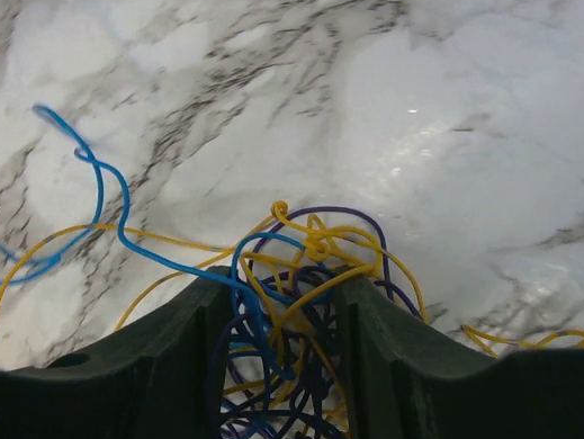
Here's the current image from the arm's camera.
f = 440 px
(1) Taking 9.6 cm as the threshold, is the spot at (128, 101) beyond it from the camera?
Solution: Yes.
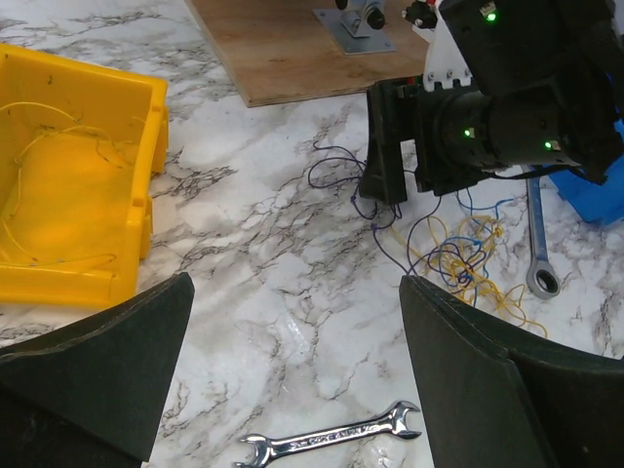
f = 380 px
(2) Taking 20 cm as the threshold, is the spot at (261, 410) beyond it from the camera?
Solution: Yes.
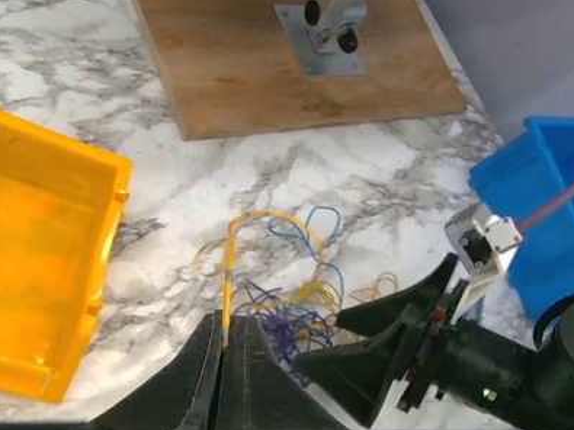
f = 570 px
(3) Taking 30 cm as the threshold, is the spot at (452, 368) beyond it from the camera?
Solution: Yes.
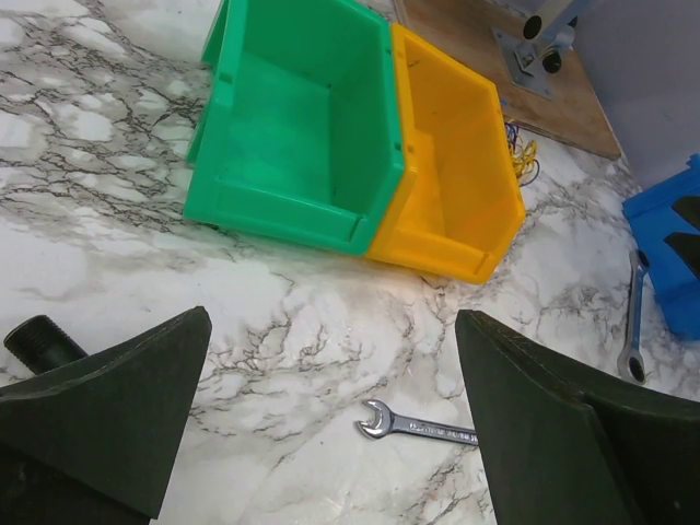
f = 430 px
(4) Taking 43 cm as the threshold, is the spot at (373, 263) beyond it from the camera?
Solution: No.
